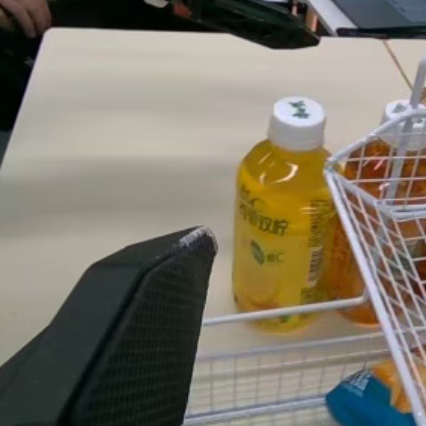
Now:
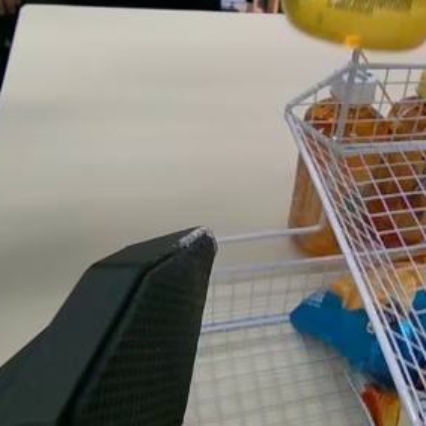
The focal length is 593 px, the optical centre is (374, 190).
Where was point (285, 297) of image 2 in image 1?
[320, 374]
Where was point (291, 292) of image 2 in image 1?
[327, 368]
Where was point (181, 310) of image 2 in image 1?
on the gripper
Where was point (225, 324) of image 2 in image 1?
[248, 408]
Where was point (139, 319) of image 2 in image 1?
on the gripper
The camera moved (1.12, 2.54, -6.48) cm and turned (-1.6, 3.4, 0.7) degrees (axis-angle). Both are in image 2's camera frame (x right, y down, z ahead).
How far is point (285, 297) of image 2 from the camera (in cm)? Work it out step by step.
Same point in image 1: (320, 374)
Lens distortion: small
Corrected for the turn = (320, 374) rotated by (1.6, -3.4, -0.7) degrees = (287, 358)
Shift in y = 358 - 297 = 61 px
Pixels from centre = 358 - 190 = 168 px
Depth = (focal length * move down - pixels from centre * move ahead) / shift = (593 * 2.54 - 168 * (-6.48)) / 61 = (1506.22 - (-1088.64)) / 61 = 2594.86 / 61 = 42.5 cm
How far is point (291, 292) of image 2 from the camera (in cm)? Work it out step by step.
Same point in image 1: (327, 368)
Lens distortion: small
Corrected for the turn = (327, 368) rotated by (1.6, -3.4, -0.7) degrees = (294, 352)
Shift in y = 352 - 292 = 60 px
Pixels from centre = 352 - 190 = 162 px
Depth = (focal length * move down - pixels from centre * move ahead) / shift = (593 * 2.54 - 162 * (-6.48)) / 60 = (1506.22 - (-1049.76)) / 60 = 2555.98 / 60 = 42.6 cm
